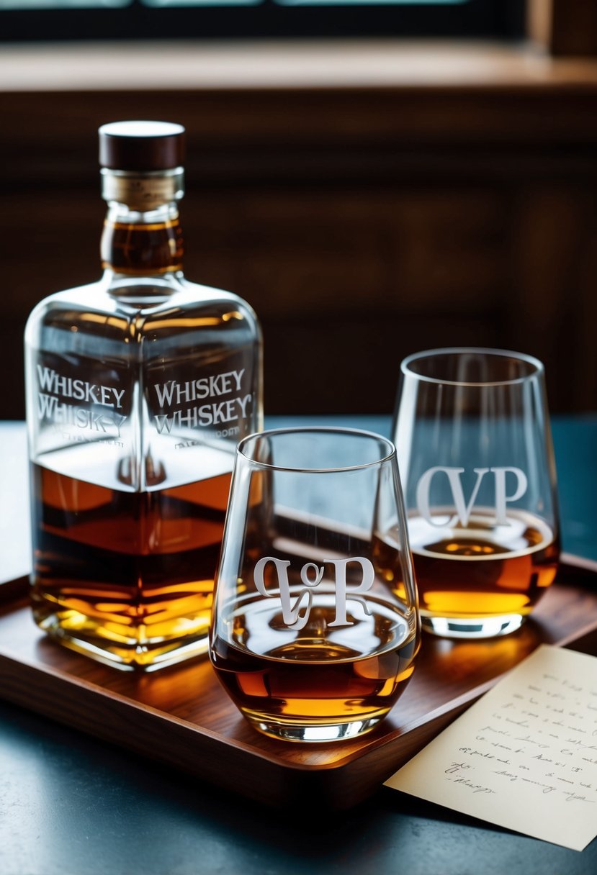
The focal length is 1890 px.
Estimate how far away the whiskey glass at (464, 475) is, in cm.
85.0
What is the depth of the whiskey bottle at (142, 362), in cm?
81.4
